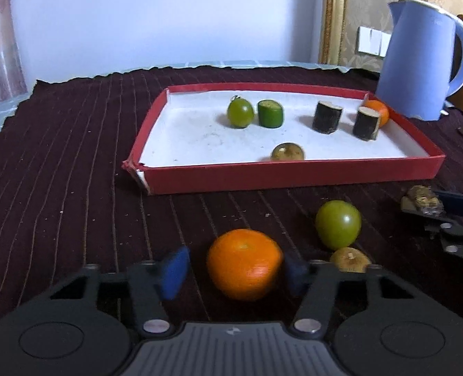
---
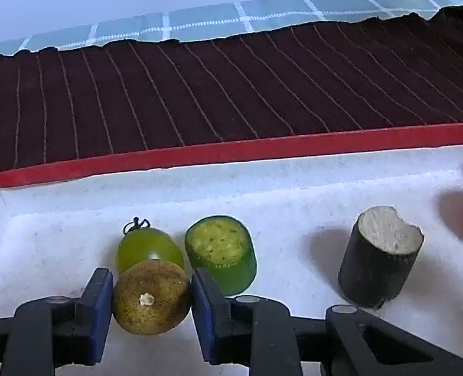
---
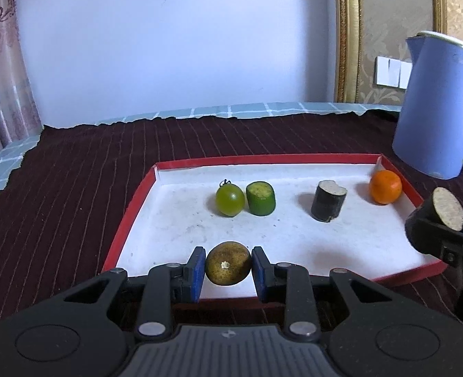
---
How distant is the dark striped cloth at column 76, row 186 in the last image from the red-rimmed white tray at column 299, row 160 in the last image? It's about 13.1 inches.
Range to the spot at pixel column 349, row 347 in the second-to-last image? Looks like 3.3 inches.
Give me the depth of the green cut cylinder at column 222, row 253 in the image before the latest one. It's roughly 7.6 inches from the lens.
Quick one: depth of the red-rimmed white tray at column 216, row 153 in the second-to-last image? I'd estimate 9.5 inches.
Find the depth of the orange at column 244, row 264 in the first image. That's 4.8 inches.
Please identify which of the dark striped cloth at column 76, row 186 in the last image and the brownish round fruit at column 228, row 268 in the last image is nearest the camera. Should be the brownish round fruit.
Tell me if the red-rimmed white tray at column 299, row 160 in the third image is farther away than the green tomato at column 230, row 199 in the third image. Yep
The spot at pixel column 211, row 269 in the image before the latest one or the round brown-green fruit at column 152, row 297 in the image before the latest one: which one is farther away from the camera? I'd go with the spot at pixel column 211, row 269 in the image before the latest one.
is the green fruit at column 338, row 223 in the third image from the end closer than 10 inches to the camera Yep
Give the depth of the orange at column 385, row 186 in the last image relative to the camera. The depth is 10.4 inches.
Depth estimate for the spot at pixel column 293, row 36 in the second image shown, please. 16.5 inches or so.
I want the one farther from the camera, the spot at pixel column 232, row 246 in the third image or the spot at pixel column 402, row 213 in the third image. The spot at pixel column 402, row 213 in the third image, it's more distant.
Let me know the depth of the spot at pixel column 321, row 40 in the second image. 16.3 inches from the camera.
